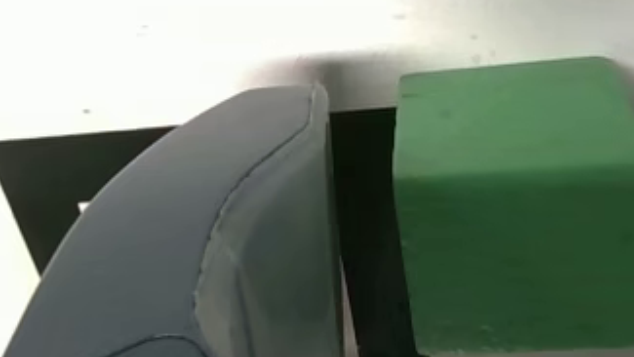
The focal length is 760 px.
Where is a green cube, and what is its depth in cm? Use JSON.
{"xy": [521, 160], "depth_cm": 12.0}
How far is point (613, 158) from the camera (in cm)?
11.7
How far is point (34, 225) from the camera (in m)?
0.189
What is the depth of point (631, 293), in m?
0.127
